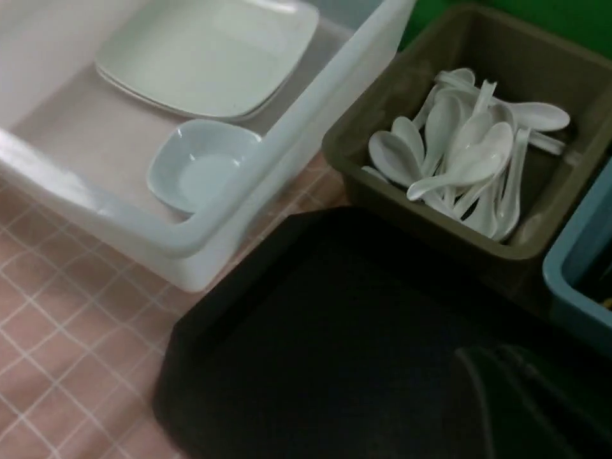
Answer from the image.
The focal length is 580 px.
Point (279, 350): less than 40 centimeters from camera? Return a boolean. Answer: false
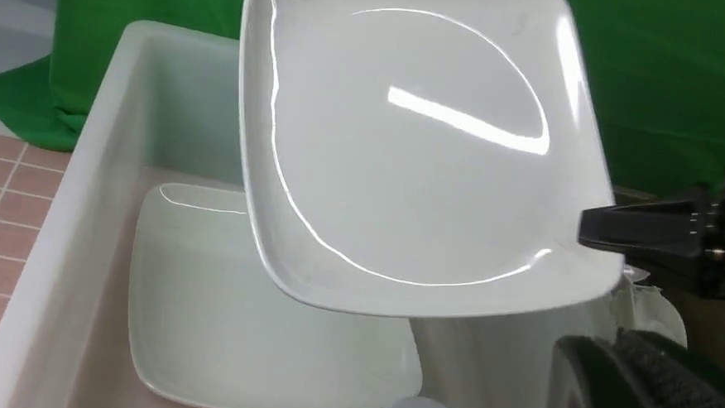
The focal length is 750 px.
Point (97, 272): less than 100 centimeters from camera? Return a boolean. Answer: true
